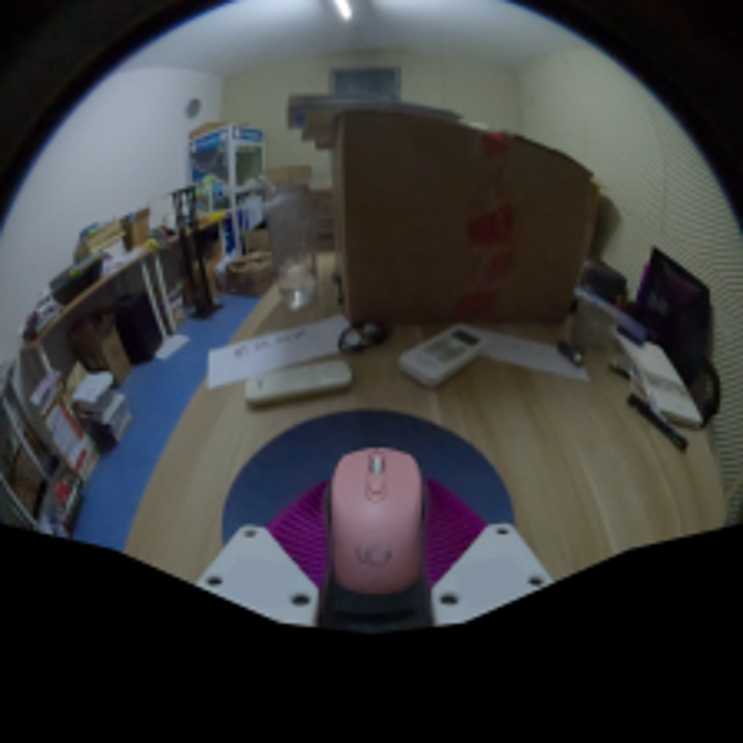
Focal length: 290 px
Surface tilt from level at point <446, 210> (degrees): 90°
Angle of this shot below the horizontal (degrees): 38°
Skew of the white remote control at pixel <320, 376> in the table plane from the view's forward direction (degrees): 76°
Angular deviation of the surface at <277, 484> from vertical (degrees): 88°
